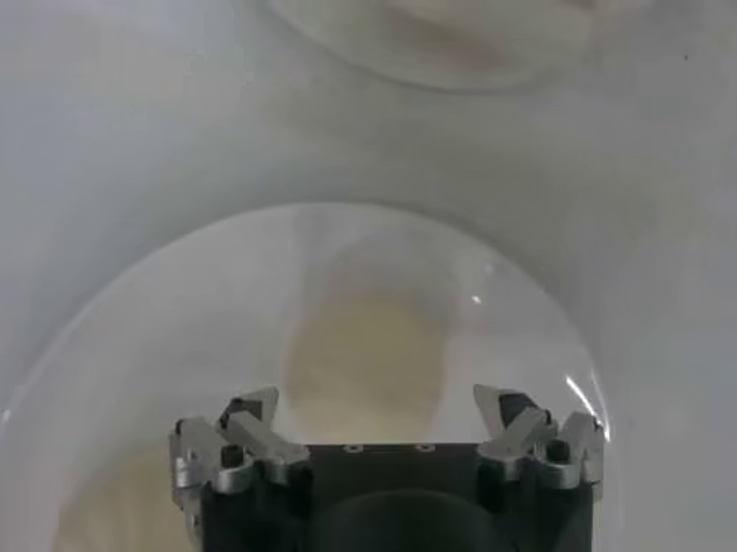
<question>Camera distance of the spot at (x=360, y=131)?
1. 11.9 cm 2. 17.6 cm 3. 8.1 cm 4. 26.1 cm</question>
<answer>4.</answer>
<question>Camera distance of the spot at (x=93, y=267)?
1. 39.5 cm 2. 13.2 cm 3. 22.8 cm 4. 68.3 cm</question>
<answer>3.</answer>
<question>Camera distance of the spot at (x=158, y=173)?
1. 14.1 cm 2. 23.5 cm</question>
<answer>2.</answer>
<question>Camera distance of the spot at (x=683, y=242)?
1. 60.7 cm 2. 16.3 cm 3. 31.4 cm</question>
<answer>3.</answer>
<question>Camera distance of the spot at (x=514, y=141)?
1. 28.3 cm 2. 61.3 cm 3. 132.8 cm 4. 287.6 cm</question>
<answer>1.</answer>
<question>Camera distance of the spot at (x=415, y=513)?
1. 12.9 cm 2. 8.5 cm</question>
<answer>1.</answer>
